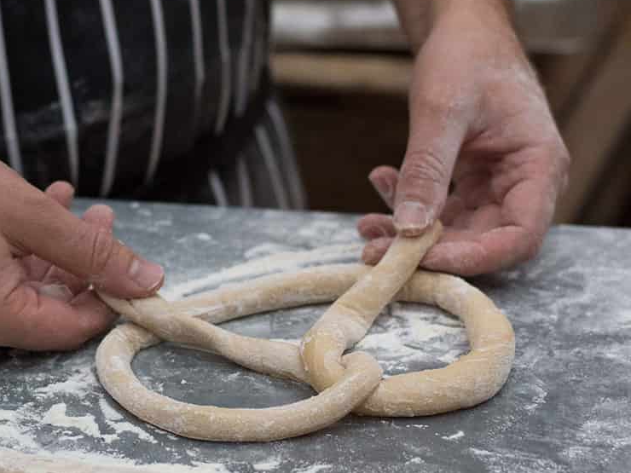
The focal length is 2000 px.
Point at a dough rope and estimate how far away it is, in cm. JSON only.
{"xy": [314, 347], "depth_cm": 104.0}
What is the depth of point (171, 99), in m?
1.319
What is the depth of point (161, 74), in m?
1.309
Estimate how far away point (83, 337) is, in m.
1.087
